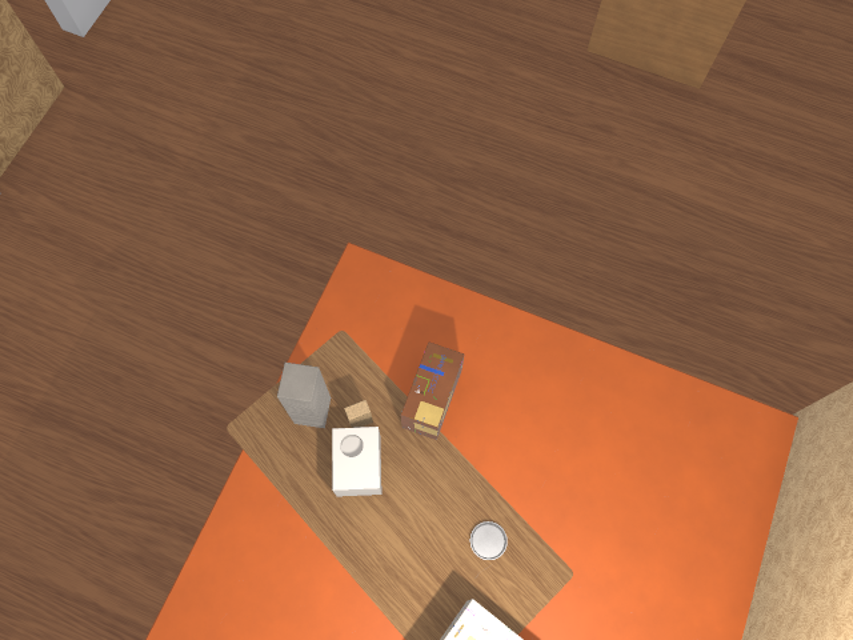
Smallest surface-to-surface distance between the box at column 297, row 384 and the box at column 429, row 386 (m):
0.108
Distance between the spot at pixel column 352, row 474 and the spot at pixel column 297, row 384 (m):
0.147
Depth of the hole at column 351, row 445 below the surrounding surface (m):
0.012
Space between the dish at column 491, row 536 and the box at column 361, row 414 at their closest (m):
0.204
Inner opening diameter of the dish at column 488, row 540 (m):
0.048
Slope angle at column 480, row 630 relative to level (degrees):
0
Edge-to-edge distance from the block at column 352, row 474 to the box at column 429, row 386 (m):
0.033
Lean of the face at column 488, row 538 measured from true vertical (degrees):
90
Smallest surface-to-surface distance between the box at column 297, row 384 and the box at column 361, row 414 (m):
0.030
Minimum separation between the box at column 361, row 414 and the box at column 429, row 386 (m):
0.042
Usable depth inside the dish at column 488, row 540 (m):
0.007
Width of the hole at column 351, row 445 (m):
0.031
